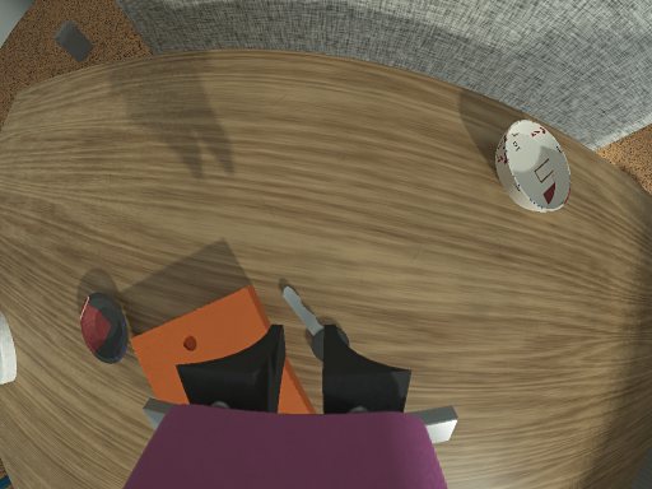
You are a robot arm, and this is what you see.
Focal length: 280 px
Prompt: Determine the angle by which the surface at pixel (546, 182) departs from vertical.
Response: 90 deg

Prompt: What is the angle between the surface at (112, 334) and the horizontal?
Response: 0 deg

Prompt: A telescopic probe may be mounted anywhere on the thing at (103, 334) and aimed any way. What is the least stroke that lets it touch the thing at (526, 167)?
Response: 0.277 metres

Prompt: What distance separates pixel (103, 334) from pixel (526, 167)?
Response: 0.344 metres

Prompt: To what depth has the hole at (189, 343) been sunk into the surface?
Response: 0.004 metres

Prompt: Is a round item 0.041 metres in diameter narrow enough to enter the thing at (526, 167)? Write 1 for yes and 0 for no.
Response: 1

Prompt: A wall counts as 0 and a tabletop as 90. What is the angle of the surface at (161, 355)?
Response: 90 deg

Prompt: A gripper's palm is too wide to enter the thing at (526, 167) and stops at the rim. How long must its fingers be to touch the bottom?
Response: 0.015 metres

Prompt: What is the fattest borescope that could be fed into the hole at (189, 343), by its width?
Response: 0.010 metres

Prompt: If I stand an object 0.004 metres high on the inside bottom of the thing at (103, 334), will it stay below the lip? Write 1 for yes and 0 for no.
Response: 1

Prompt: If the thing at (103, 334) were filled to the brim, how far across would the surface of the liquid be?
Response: 0.045 metres

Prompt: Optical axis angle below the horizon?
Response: 84 deg

